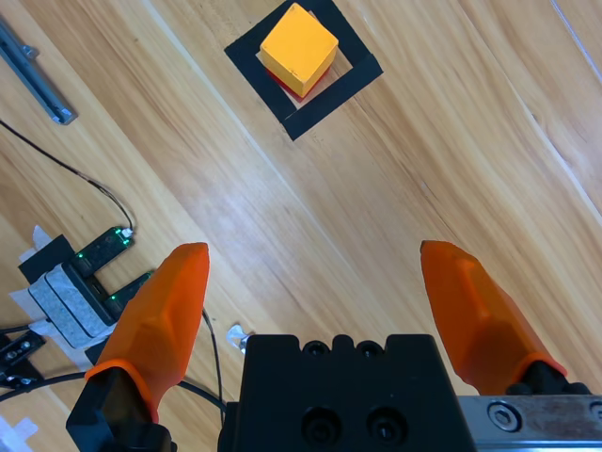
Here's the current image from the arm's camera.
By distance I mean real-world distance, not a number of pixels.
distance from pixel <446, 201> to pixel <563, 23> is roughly 186 mm
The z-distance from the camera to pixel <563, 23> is 325 mm.
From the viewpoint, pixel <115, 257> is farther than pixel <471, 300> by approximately 243 mm.
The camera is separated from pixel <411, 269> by 355 mm.
